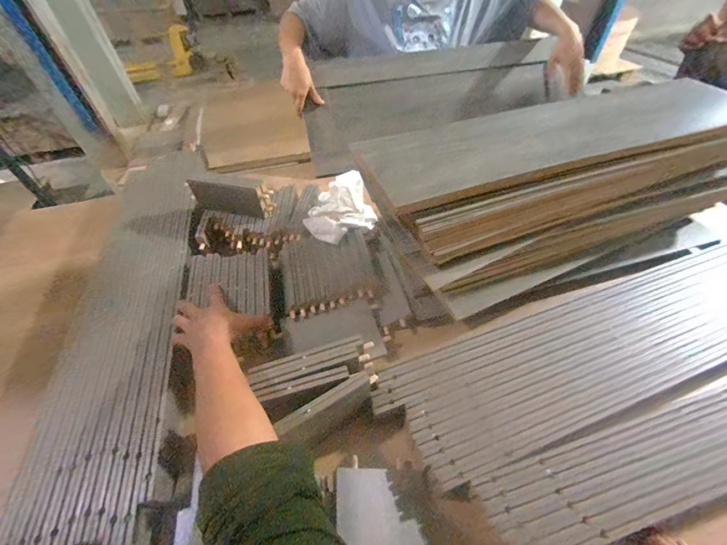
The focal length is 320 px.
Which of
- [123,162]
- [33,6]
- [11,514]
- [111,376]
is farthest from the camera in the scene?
[123,162]

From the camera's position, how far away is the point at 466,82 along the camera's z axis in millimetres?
875

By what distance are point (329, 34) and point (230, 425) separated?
964 millimetres

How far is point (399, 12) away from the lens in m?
0.834

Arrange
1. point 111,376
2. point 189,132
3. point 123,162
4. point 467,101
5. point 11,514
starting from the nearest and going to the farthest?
point 11,514, point 111,376, point 467,101, point 123,162, point 189,132

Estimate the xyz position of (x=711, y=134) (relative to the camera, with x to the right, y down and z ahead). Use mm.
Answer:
(516, -205, 474)

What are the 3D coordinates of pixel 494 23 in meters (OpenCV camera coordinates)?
(0.372, -0.708, 0.908)

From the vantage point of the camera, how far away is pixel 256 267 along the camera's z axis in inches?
22.86

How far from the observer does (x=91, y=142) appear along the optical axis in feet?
5.872

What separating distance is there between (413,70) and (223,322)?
0.834 m

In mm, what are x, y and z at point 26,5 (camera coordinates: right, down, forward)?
(-1459, -1159, 1384)

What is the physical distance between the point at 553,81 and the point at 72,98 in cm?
218.5

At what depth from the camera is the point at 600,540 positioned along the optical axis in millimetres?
335

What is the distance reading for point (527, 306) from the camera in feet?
1.882

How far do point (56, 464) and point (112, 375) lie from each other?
0.116 m

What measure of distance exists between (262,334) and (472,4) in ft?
3.316

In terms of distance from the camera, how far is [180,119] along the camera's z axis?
7.611ft

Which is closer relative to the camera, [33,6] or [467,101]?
[467,101]

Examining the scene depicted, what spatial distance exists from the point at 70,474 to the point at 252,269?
1.140 ft

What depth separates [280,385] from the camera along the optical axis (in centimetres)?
39.4

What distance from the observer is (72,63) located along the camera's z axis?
5.194ft

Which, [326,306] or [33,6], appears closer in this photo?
[326,306]

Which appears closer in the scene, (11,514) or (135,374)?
(11,514)
